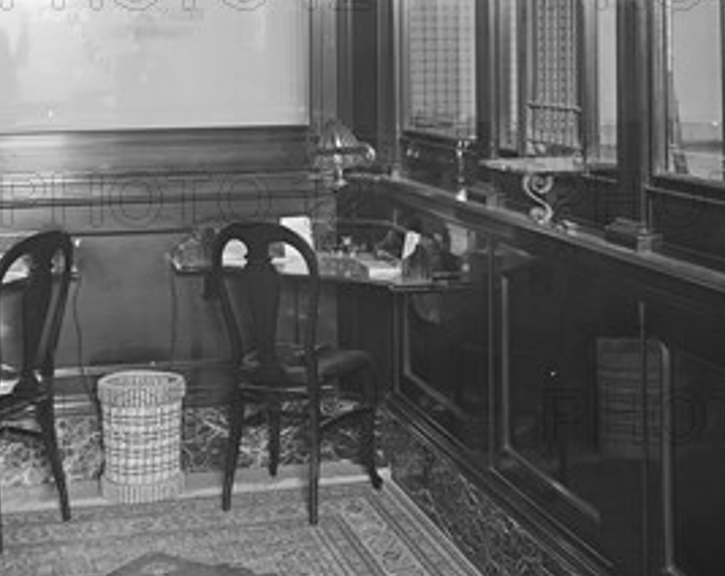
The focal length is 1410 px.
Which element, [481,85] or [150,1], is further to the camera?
[150,1]

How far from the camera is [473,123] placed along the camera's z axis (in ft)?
17.1

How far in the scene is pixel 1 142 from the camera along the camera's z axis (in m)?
5.97

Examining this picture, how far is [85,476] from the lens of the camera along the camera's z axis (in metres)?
5.85

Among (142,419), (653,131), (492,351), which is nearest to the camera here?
(653,131)

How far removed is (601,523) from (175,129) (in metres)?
3.03

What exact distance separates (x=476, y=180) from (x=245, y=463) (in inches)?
64.7

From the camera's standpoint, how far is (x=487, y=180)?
16.5ft

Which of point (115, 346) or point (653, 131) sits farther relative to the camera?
point (115, 346)

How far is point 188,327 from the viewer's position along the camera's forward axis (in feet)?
20.2

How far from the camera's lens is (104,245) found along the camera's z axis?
6.06 meters

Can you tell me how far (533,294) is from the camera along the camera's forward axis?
4417mm

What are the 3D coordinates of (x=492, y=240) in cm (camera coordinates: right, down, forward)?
(43, -16, 469)

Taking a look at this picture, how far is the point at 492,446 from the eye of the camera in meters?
4.75

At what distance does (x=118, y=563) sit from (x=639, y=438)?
1956 millimetres

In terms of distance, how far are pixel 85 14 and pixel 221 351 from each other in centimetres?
160

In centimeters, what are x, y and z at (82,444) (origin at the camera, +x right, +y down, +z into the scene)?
(-117, 65, 592)

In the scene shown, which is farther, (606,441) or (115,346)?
(115,346)

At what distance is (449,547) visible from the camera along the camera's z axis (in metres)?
4.99

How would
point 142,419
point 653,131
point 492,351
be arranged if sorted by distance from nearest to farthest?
1. point 653,131
2. point 492,351
3. point 142,419

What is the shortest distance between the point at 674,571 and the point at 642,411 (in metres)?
0.40

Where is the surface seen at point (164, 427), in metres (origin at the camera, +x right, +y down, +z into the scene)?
(-0.79, 0.56, 5.65)

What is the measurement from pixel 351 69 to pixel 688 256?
3002 mm
